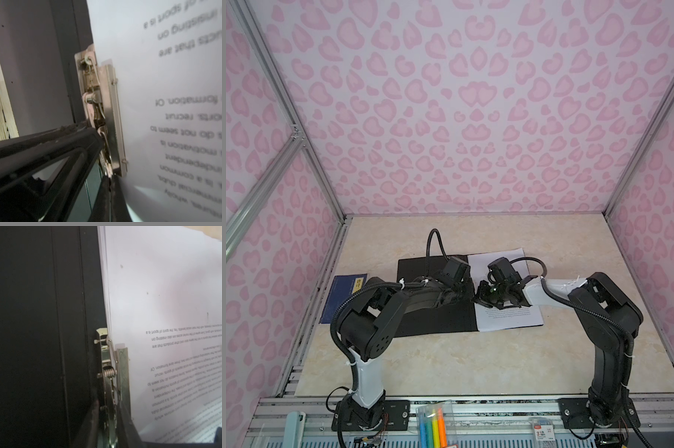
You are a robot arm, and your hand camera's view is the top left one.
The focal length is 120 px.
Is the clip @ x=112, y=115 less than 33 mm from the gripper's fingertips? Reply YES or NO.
NO
